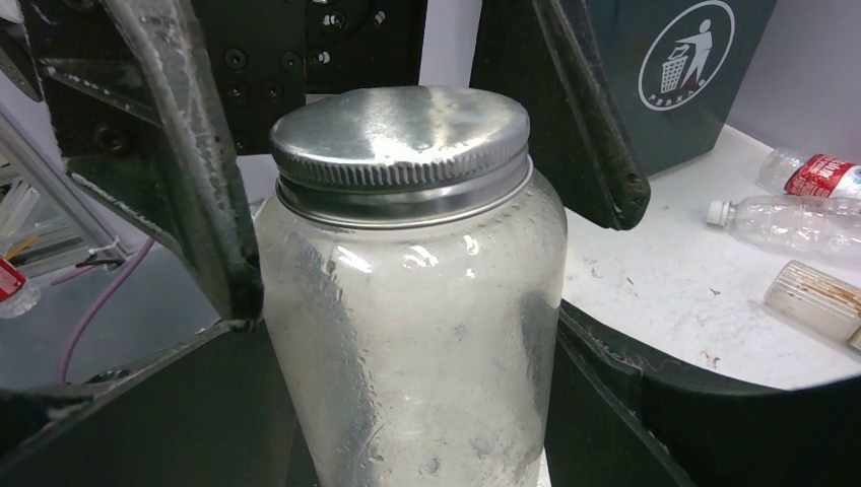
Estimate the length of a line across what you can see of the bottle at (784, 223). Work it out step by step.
True span ≈ 6.8 cm
Edges: (783, 252), (785, 196)
Apparent span = sqrt((785 - 783)^2 + (252 - 196)^2) = 56 px
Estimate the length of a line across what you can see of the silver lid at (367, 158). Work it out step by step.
True span ≈ 4.3 cm
Edges: (278, 163), (526, 150)
Apparent span = sqrt((526 - 278)^2 + (163 - 150)^2) = 248 px
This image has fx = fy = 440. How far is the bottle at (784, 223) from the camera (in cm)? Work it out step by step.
Depth = focal length * true span / apparent span = 440 * 6.8 / 56 = 53.4 cm
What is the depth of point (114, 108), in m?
0.10
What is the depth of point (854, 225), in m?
0.52
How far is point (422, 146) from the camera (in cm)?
7.1
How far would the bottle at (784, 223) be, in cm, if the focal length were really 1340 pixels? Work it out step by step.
Depth = focal length * true span / apparent span = 1340 * 6.8 / 56 = 162.7 cm
